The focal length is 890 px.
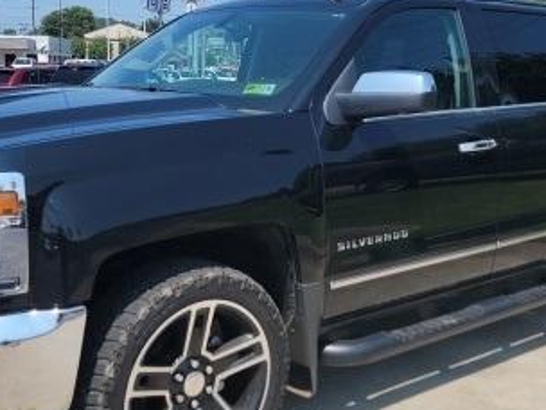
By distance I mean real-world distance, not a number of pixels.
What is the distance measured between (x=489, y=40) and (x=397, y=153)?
1072mm

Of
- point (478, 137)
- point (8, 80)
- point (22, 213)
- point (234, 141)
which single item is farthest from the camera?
point (8, 80)

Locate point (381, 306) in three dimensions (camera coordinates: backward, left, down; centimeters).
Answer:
(-403, -48, 45)

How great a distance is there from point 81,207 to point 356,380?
2232 mm

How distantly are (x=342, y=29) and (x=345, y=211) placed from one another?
818 millimetres

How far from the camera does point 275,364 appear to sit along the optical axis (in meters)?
3.51

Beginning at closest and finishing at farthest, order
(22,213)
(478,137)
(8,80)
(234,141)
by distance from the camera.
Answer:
(22,213) < (234,141) < (478,137) < (8,80)

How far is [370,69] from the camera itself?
3931 mm

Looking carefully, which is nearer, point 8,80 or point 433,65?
point 433,65

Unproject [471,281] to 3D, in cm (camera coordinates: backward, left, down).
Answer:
(-444, -97, 37)

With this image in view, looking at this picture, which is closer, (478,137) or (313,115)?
(313,115)

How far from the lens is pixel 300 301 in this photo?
358 centimetres

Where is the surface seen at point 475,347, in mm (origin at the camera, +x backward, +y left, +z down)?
(-5149, -1145, 808)

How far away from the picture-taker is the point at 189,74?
13.9ft

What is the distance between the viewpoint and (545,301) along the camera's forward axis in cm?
472

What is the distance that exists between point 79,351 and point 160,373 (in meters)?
0.42

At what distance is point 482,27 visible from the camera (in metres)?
4.47

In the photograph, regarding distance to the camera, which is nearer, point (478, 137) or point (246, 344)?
point (246, 344)

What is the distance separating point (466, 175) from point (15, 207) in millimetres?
2209

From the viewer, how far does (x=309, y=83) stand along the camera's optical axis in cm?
365

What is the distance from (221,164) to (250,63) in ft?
3.03

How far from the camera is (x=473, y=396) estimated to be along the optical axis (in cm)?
446

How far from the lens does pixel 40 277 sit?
2.79m
